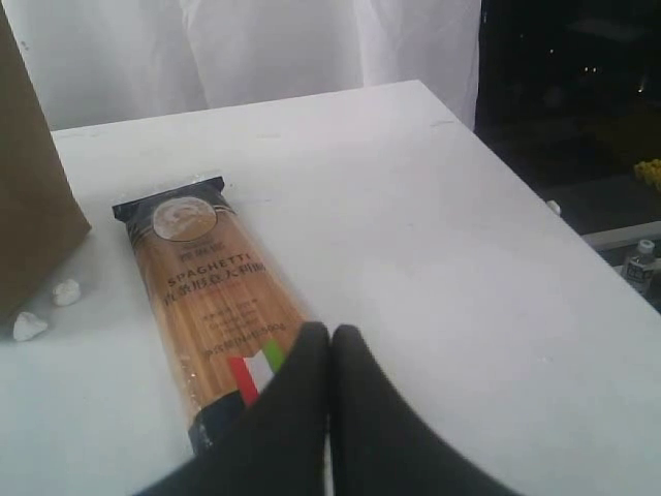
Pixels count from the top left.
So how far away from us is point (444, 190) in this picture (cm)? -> 48.1
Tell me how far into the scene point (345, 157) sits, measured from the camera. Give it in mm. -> 551
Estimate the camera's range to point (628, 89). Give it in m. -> 2.349
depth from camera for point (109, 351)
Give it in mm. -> 346
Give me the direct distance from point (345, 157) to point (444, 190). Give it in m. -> 0.122
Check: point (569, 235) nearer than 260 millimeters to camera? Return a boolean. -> false
